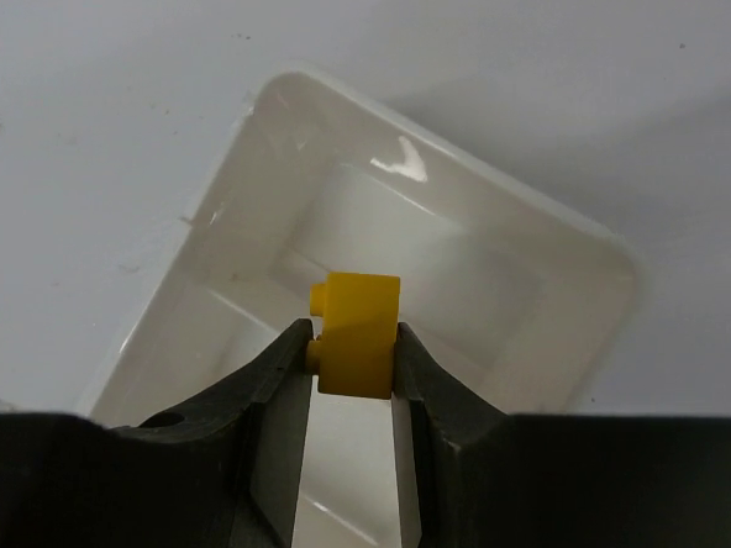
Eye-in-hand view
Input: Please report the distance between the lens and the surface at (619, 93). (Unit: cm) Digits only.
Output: 22.5
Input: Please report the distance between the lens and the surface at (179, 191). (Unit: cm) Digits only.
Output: 26.5
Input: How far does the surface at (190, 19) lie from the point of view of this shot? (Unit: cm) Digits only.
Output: 26.0
